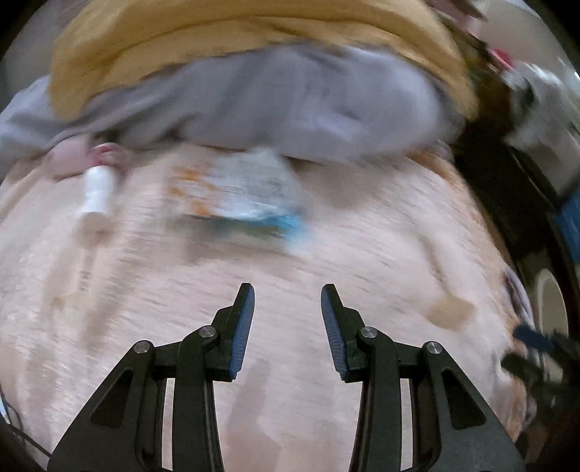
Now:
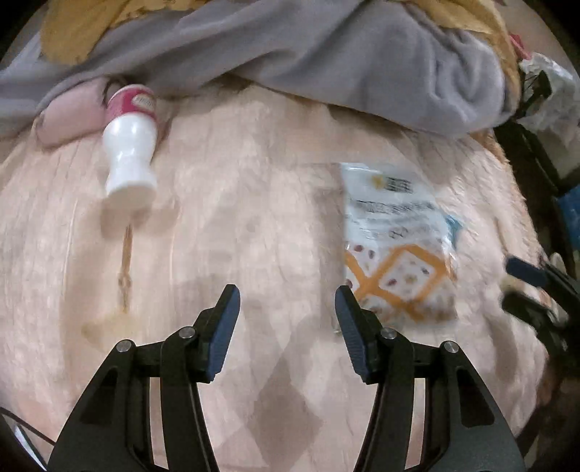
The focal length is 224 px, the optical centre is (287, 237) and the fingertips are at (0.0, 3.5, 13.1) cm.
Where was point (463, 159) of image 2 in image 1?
[382, 181]
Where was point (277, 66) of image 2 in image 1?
[199, 124]
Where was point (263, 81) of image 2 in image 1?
[191, 137]
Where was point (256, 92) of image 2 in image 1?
[183, 149]
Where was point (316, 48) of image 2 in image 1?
[220, 103]
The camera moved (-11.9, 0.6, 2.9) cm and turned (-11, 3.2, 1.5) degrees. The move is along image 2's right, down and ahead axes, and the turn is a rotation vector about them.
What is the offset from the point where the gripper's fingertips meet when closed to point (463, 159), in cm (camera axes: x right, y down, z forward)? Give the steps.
Match in image 1: (382, 181)
Lens distortion: too large to triangulate
Estimated depth ~ 19.8 cm
Right of the camera ~ 21.6 cm
Down from the camera ~ -9.6 cm
From the fingertips = (right, down, depth) - fingertips = (21.6, -9.6, 19.8) - (0.0, 3.5, 13.1) = (21.6, -13.1, 6.7) cm
If I closed now, would that point be between the fingertips? no
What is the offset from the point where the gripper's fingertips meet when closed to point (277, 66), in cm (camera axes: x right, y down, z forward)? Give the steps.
Match in image 1: (199, 124)
Lens distortion: too large to triangulate
Estimated depth ~ 16.8 cm
Right of the camera ~ -0.9 cm
Down from the camera ~ -16.2 cm
From the fingertips = (right, down, depth) - fingertips = (-0.9, -16.2, 16.8) - (0.0, 3.5, 13.1) = (-0.9, -19.7, 3.7) cm
If I closed now, would that point be between the fingertips? no
